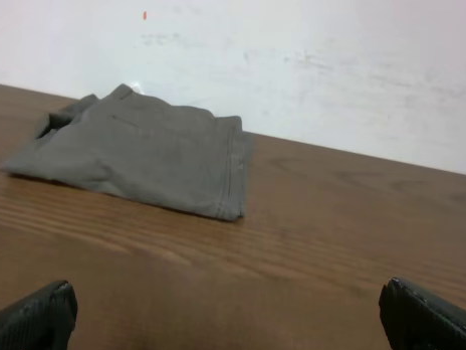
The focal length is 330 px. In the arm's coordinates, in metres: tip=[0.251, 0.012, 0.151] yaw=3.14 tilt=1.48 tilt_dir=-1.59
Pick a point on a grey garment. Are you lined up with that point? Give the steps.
Grey garment: pixel (132, 147)
Spot straight below the gripper: below the image
Gap right in the image: about -0.106 m
Gap up in the image: about 0.321 m
Image right, in the arm's axes = (cos(yaw), sin(yaw)) = (cos(3.14), sin(3.14)) = (-1.000, 0.002)
Image up, in the arm's axes = (-sin(yaw), cos(yaw)) = (-0.002, -1.000)
Move = gap right * image right + gap up * image up = -0.106 * (-1.000, 0.002) + 0.321 * (-0.002, -1.000) = (0.105, -0.321) m
Target = tip + move = (0.251, 0.012) + (0.105, -0.321) = (0.356, -0.309) m
Length of the move = sqrt(0.105^2 + (-0.321)^2) = 0.338 m
Lined up (within 0.02 m)? 0.338 >= 0.02, so no
